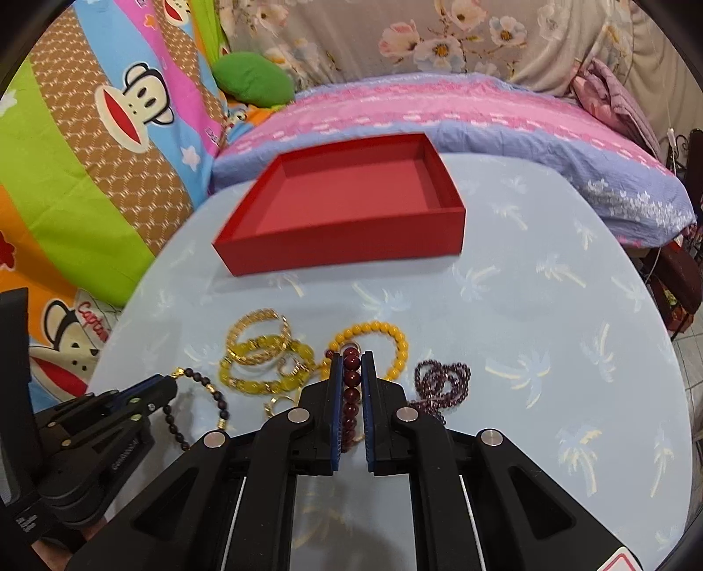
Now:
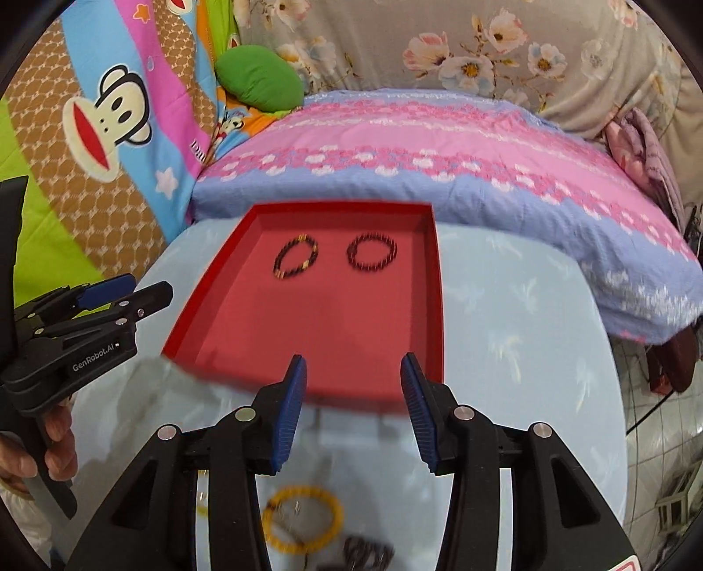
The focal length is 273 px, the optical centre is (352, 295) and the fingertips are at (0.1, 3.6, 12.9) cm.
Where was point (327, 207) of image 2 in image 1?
[342, 147]
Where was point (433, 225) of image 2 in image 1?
[430, 146]
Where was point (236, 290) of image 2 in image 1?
[270, 215]
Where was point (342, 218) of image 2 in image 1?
[355, 155]
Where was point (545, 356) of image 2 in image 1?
[543, 216]
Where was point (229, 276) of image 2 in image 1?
[263, 206]
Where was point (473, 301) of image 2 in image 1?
[473, 189]
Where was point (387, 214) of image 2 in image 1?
[390, 145]
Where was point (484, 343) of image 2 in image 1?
[489, 209]
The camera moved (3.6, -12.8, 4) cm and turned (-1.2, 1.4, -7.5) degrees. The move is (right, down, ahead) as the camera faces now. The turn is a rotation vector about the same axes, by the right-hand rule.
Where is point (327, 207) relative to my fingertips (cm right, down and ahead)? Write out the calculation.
Same point in image 1: (342, 147)
Lens distortion: too large to triangulate
Estimated depth ≈ 33.6 cm
Right of the camera ≈ -3.2 cm
Down from the camera ≈ -11.3 cm
Offset = (right, down, depth) − fingertips = (-3.2, -11.3, 33.6) − (0.1, 3.6, 12.9) = (-3.3, -14.9, 20.7) cm
Between the fingers? no
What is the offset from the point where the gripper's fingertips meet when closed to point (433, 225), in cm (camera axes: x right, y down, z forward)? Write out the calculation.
Same point in image 1: (430, 146)
Lens distortion: too large to triangulate
Estimated depth ≈ 29.1 cm
Right of the camera ≈ 9.0 cm
Down from the camera ≈ -7.9 cm
Offset = (right, down, depth) − fingertips = (9.0, -7.9, 29.1) − (0.1, 3.6, 12.9) = (8.9, -11.5, 16.2) cm
Between the fingers? no
